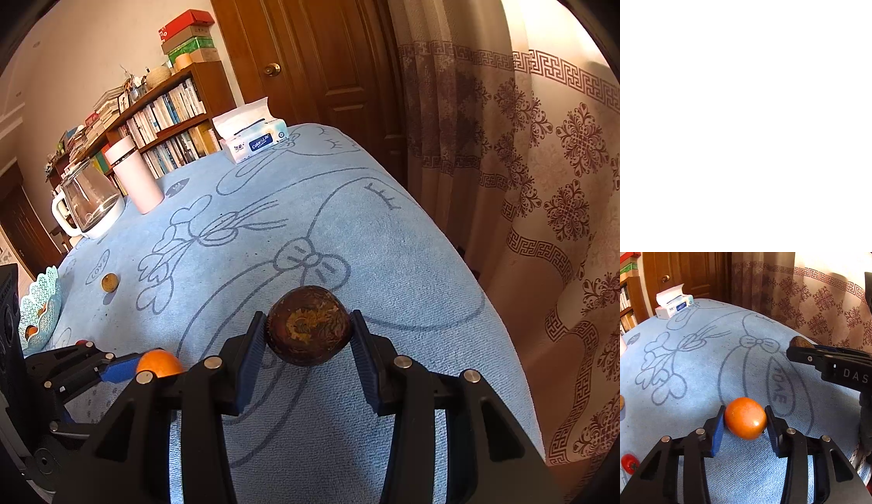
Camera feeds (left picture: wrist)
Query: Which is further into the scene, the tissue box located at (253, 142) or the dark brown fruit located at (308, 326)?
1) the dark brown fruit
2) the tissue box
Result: 2)
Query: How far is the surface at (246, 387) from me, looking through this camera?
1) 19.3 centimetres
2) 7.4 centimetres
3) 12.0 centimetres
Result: 2)
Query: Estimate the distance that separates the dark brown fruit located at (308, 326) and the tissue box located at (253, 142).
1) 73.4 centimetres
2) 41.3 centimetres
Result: 2)
